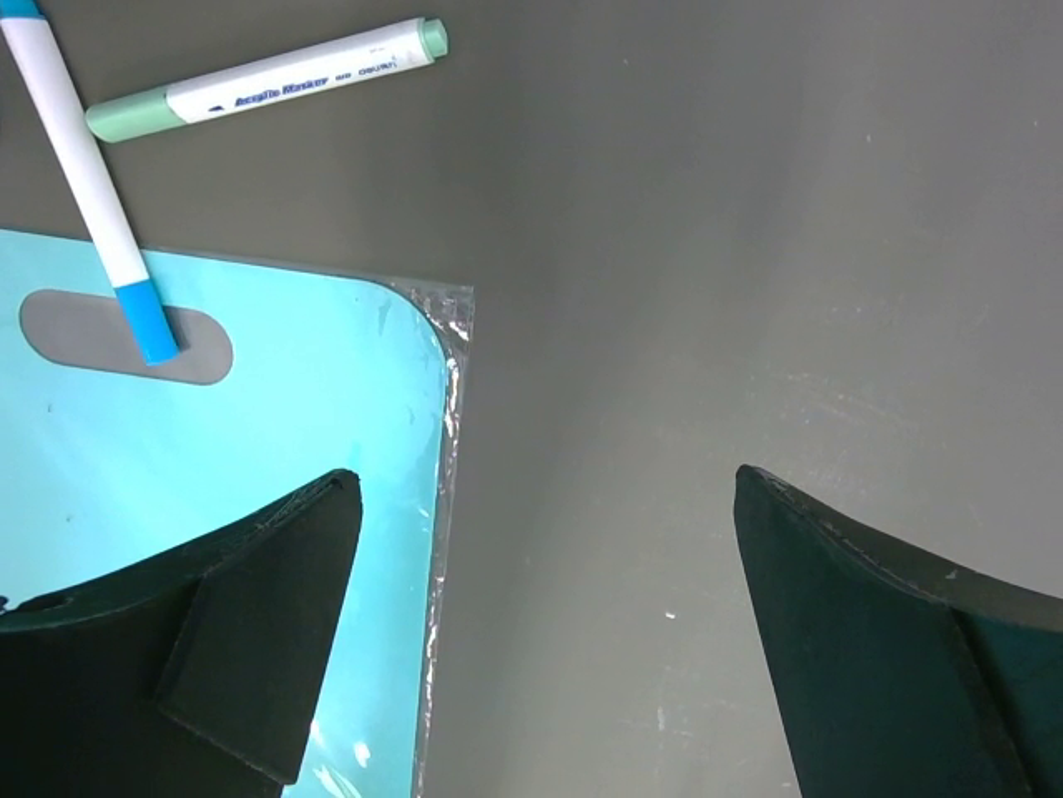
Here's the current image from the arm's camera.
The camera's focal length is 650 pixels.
The overall length of the marker located at (404, 45) works out to 4.9 inches.
